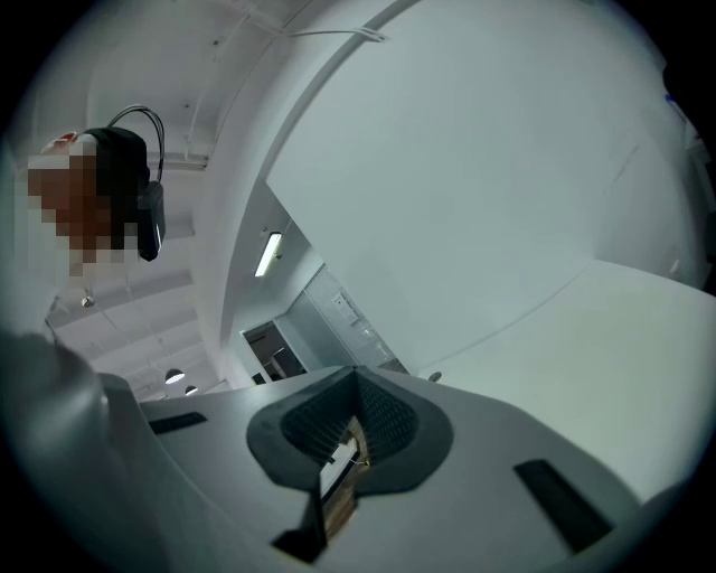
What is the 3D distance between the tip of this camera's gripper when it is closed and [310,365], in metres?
5.211

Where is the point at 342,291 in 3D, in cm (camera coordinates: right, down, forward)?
(-29.1, 15.7, 368.7)

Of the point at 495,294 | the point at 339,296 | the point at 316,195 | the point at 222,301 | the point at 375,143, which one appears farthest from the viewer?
the point at 339,296

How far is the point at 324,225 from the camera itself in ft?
2.614

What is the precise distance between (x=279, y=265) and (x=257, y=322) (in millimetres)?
1779

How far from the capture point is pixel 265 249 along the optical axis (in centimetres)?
293.3

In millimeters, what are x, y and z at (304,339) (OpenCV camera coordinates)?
(-1551, 1674, 4851)

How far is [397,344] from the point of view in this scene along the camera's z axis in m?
0.746

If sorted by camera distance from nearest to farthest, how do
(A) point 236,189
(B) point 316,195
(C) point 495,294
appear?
(C) point 495,294 < (B) point 316,195 < (A) point 236,189

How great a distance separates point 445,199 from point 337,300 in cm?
347.9

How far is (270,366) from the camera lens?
418.7cm

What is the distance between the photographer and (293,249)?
382.5 cm

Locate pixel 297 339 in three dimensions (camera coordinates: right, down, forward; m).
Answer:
(-1.779, 1.666, 4.790)

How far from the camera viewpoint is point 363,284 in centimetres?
76.7

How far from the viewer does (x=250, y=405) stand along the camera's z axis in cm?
6.1

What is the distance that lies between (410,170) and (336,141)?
39.8 centimetres

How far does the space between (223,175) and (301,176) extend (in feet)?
3.781

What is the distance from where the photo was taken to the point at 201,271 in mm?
2218

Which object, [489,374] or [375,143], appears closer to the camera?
[489,374]

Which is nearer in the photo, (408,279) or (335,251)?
(408,279)

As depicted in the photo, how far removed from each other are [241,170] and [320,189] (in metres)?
0.873

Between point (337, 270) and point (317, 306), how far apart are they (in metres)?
3.566

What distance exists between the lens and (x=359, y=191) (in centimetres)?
66.0

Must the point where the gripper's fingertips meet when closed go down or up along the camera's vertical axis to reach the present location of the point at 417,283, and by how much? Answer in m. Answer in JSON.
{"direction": "up", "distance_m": 0.056}

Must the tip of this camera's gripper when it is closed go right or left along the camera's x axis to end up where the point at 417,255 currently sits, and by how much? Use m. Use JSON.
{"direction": "right", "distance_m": 0.239}

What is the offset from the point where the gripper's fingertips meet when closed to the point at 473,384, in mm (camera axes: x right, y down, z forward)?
(354, 242, 289)
